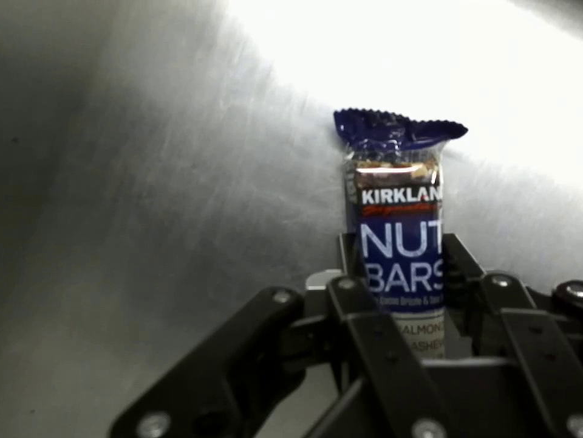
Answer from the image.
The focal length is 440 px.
Relative to the camera, the point at x=480, y=133 sits at a depth of 16.5 cm.
The camera sees the candy bar at x=396, y=201 at a depth of 15.2 cm.
When the point at x=364, y=264 and the point at x=59, y=166 are compared by distance to the camera, the closer is the point at x=364, y=264.
Comparing the point at x=400, y=294 and the point at x=463, y=413, the more distant object is the point at x=400, y=294.
Along the camera's viewing axis, the point at x=229, y=388 is 9.0 cm out.
The distance from the point at x=229, y=388 to the point at x=118, y=403 is 11.3 cm.
In the real scene, the point at x=59, y=166 and the candy bar at x=396, y=201 are separated by 12.5 cm, point to point.
The camera depth at the point at x=118, y=403 is 18.0 cm.
